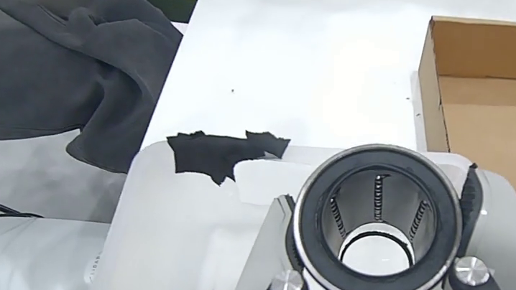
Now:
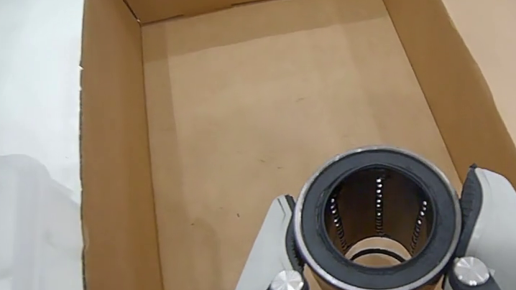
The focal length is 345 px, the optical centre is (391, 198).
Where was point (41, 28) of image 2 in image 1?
[344, 54]
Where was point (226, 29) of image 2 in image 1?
[484, 92]
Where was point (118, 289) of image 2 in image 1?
hidden
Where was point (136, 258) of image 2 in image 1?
hidden
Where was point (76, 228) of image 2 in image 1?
hidden
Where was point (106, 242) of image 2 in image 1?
hidden
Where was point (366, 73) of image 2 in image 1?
out of view
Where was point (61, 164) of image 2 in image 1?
hidden
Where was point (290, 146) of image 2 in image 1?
out of view
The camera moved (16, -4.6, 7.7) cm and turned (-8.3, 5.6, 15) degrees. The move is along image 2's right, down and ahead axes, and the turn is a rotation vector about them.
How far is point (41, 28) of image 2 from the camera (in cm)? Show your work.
In image 1: (344, 54)
Lens distortion: too large to triangulate
Depth by eye ~ 27.0 cm
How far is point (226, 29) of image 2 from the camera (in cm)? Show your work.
In image 1: (484, 92)
Lens distortion: small
Without the rotation = (484, 92) rotated by (8.3, -5.6, -15) degrees = (415, 20)
Shift in x = 415 - 226 = 189 px
Pixels from centre = 415 - 391 = 24 px
Depth = (focal length * move right - pixels from centre * move ahead) / shift = (345 * 16 - 24 * 7.7) / 189 = (5520 - 184.8) / 189 = 5335.2 / 189 = 28.2 cm
